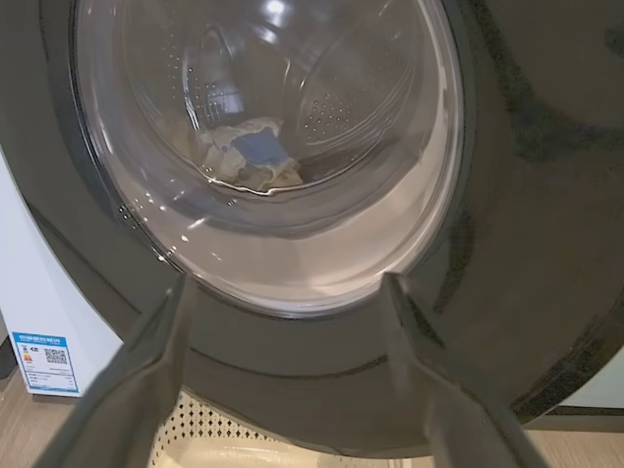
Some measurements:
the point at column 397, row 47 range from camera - 38.1 cm.
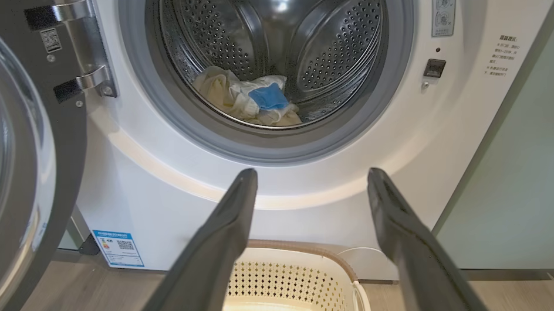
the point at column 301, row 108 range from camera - 54.4 cm.
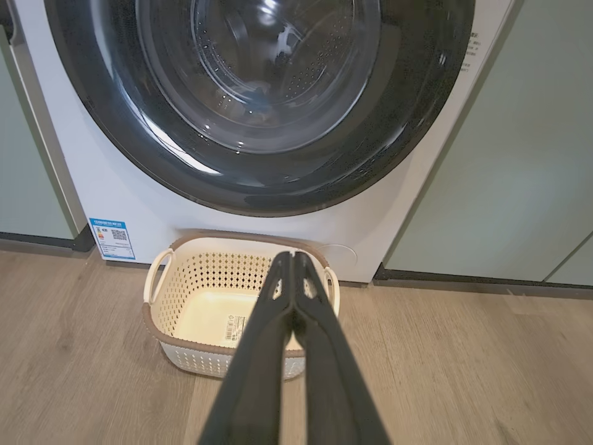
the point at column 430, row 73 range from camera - 34.5 cm.
